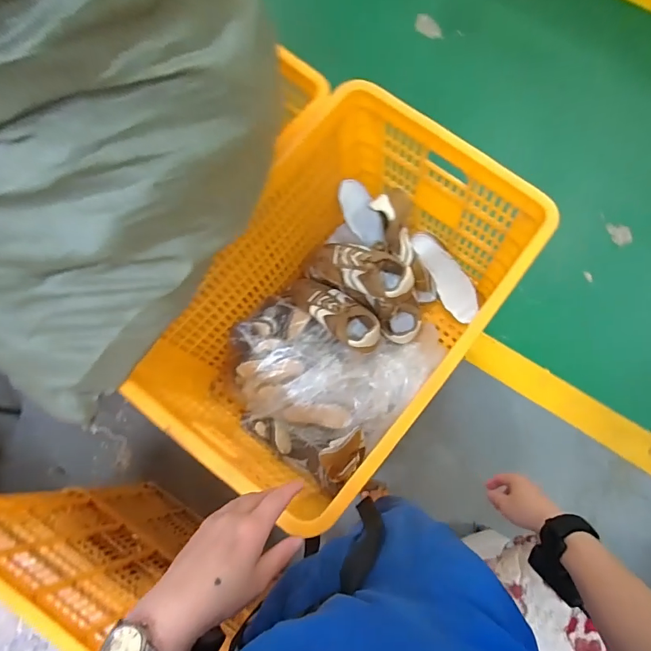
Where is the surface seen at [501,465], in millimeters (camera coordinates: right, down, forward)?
(539, 427, 1180)

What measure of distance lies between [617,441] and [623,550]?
1.032 ft

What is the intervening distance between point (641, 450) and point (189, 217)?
1.36 metres

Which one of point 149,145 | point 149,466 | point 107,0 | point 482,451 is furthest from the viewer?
point 149,466

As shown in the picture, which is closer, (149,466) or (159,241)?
(159,241)

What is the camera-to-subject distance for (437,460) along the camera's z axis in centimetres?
117.1

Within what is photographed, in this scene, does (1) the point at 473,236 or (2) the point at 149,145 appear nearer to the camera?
(2) the point at 149,145

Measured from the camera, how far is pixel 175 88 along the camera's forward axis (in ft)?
1.50

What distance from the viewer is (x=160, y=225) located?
1.705ft

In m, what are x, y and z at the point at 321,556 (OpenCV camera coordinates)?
(0.000, 0.228, 0.404)

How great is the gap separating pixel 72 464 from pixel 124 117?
1.17 meters

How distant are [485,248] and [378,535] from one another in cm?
60.3

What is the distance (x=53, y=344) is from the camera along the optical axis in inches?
21.71

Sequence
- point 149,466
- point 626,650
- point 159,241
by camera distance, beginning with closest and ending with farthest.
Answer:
point 626,650, point 159,241, point 149,466

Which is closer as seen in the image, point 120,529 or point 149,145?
point 149,145

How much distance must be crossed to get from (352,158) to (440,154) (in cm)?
19.4

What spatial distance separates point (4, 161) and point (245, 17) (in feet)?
0.90

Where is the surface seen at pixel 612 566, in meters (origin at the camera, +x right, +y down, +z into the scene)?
(0.274, 0.229, 0.346)

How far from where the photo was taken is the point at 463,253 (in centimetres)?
88.0

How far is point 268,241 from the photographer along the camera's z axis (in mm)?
810

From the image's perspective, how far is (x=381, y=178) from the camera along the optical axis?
894mm

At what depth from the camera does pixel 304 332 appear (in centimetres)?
91.5

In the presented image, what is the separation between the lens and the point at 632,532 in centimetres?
107.1
